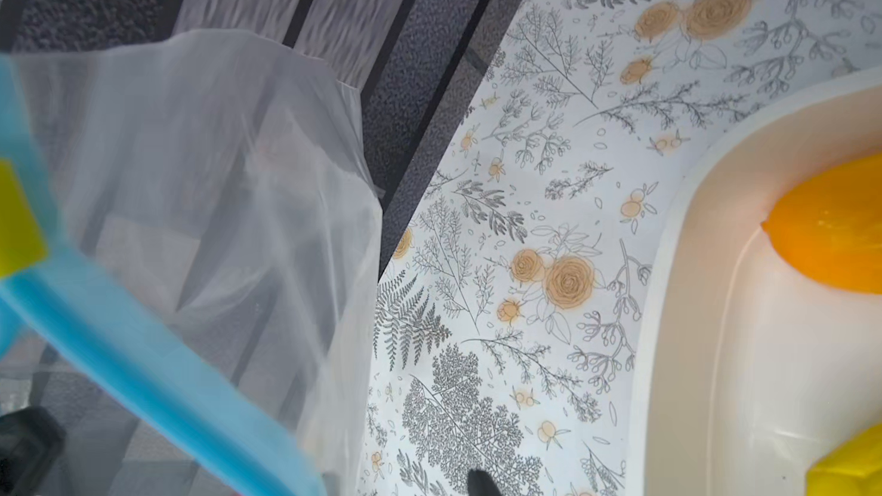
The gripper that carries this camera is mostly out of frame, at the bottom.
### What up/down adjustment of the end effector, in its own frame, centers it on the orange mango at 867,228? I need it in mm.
Go 26 mm up.

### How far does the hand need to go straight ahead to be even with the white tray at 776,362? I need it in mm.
111 mm.

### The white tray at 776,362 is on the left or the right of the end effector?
Easy: right.

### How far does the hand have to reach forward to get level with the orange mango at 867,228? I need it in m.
About 0.096 m, forward only.

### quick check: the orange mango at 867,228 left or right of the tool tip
Right, I think.

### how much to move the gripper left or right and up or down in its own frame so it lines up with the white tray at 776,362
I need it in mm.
Go 203 mm right and 52 mm down.

